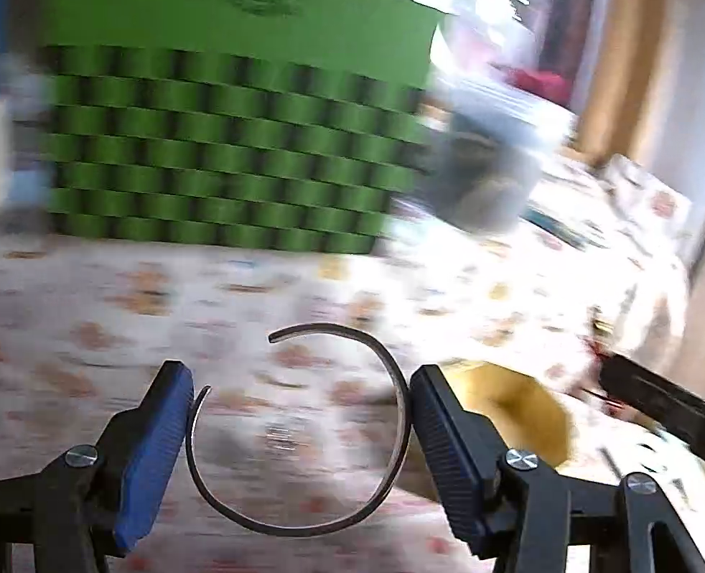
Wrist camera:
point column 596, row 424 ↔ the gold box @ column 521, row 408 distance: 10.5 cm
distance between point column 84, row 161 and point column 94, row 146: 0.9 cm
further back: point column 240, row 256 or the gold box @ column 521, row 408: The gold box @ column 521, row 408
